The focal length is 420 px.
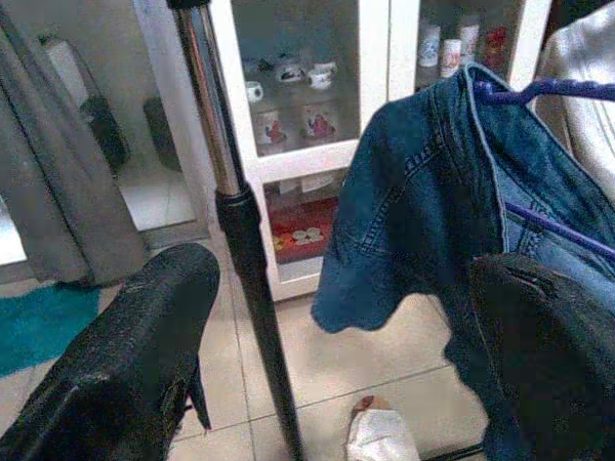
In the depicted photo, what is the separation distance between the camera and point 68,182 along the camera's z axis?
106.5 cm

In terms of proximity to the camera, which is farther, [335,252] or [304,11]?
[304,11]

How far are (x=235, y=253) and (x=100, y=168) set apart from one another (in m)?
0.885

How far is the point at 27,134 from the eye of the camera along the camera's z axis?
38.80 inches

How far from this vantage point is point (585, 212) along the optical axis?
0.861 feet

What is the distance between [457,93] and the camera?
0.261m

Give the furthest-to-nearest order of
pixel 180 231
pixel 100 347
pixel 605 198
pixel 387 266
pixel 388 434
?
pixel 180 231
pixel 388 434
pixel 387 266
pixel 605 198
pixel 100 347

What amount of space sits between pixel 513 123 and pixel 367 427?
0.726m

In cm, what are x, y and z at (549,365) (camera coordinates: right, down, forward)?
(4.2, 2.3, 7.1)

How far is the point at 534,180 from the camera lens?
0.884 ft

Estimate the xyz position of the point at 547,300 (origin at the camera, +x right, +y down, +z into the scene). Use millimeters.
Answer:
(43, 12, 73)

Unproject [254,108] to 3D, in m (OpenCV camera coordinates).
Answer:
(-0.115, -0.268, 0.918)

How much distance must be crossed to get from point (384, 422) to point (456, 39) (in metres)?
0.862

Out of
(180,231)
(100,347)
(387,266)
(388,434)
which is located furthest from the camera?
(180,231)

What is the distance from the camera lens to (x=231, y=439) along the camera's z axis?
0.871 meters

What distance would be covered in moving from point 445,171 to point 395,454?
27.05 inches

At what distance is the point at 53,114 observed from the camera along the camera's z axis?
978 millimetres

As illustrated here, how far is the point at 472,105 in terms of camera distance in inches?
9.81

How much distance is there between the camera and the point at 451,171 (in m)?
0.275

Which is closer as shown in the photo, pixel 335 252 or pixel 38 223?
pixel 335 252

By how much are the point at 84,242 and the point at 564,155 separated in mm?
1217

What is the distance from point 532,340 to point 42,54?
3.700 feet
